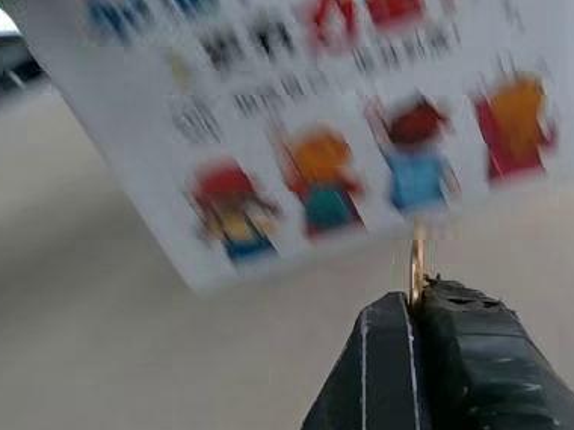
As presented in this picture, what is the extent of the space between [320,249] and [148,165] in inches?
2.65

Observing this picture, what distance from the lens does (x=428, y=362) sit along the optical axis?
0.072 metres

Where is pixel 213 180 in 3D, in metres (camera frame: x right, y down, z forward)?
(-0.025, -0.012, 0.208)

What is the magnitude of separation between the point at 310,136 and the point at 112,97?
0.203 feet

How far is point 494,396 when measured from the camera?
2.35 inches

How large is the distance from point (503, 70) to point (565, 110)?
30 mm

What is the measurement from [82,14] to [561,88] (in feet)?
0.489

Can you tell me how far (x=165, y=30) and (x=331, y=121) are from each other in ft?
0.186

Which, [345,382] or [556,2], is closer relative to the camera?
[345,382]

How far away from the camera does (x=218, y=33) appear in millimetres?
179

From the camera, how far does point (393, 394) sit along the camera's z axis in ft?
0.204

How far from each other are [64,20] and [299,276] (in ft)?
0.355

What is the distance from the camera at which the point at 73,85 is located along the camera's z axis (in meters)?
0.189

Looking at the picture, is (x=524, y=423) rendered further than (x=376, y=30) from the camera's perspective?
No

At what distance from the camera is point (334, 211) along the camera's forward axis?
216 mm

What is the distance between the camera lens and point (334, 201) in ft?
0.702

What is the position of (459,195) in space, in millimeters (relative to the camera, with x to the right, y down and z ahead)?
(63, -7, 214)

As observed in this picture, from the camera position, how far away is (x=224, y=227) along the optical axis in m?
0.218

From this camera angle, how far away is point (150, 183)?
20.9cm

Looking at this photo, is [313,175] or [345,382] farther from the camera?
[313,175]

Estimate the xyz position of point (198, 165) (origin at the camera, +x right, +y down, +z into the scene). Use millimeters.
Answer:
(-29, -16, 205)
